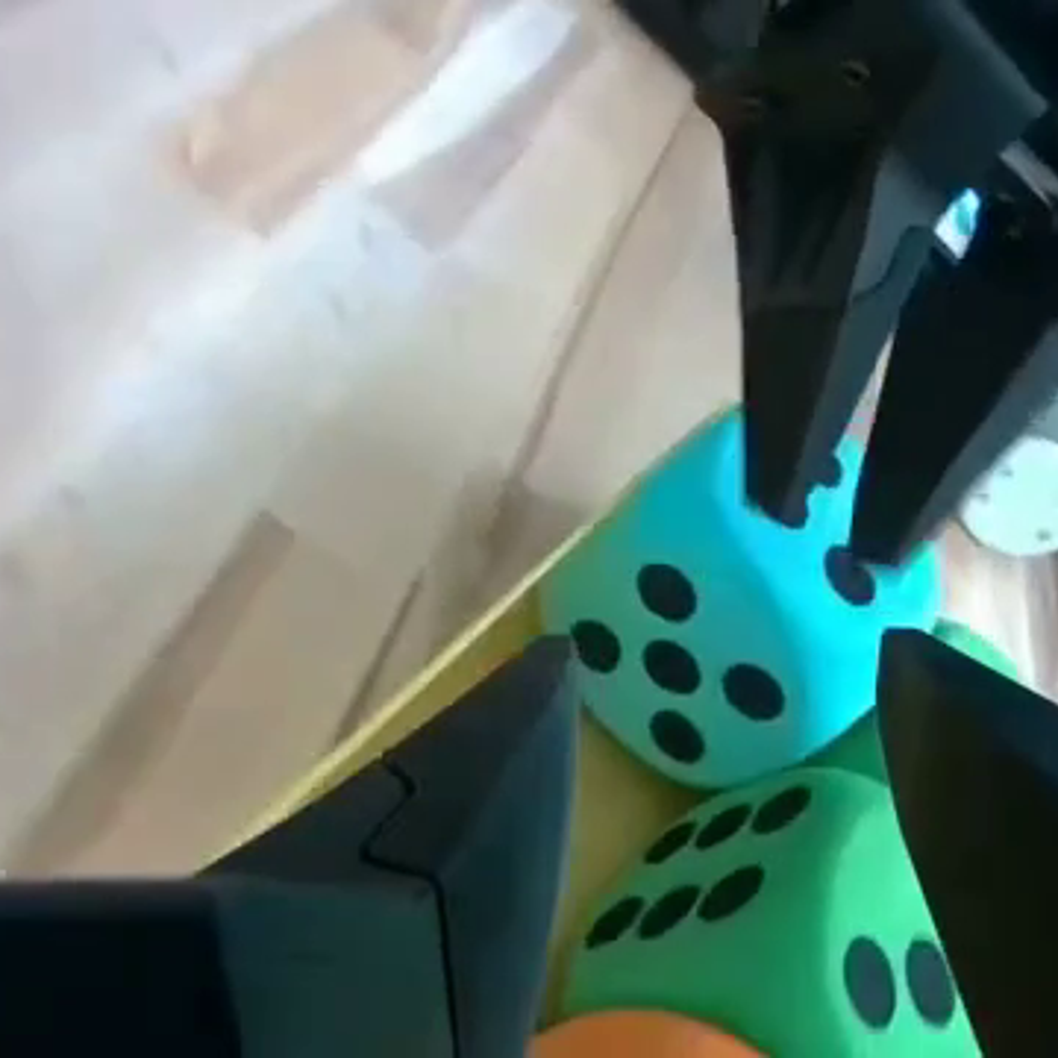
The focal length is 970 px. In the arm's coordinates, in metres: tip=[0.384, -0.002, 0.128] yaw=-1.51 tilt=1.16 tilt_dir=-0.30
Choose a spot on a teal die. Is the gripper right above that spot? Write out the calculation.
Teal die: at (718, 606)
Going straight down, the gripper lands at: (267, 957)
Gap right in the image ≈ 0.065 m
Gap up in the image ≈ 0.077 m
Image right, in the arm's axes = (cos(yaw), sin(yaw)) = (cos(-1.51), sin(-1.51)) = (0.061, -0.998)
Image up, in the arm's axes = (-sin(yaw), cos(yaw)) = (0.998, 0.061)
Move = gap right · image right + gap up · image up = 0.065 · (0.061, -0.998) + 0.077 · (0.998, 0.061) = (0.081, -0.060) m
Goal = tip + move = (0.384, -0.002) + (0.081, -0.060) = (0.465, -0.062) m
Distance to move = √(0.081² + (-0.060)²) = 0.101 m
Lined up (within 0.02 m)? 0.101 ≥ 0.02, so no
